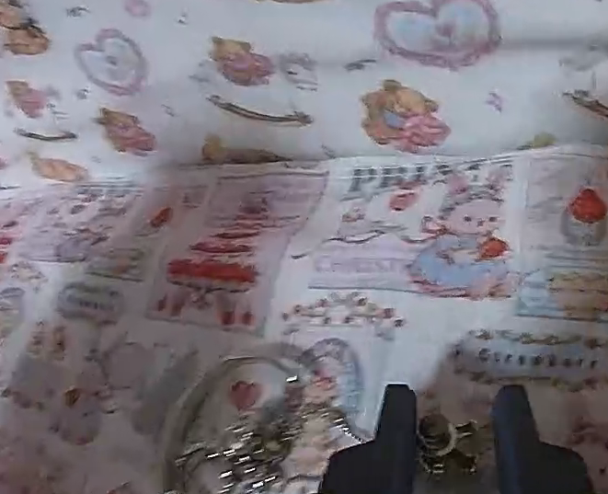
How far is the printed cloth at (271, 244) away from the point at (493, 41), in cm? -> Somewhere around 10.2 cm.
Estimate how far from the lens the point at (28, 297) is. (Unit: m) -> The camera is 0.250 m from the point at (28, 297).
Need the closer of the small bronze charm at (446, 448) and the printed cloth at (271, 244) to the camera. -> The small bronze charm is closer.
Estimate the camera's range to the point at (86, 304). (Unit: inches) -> Looks like 9.0 in.
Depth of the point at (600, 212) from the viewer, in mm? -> I'd say 149 mm.
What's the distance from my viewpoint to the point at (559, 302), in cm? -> I'd say 14.0 cm.
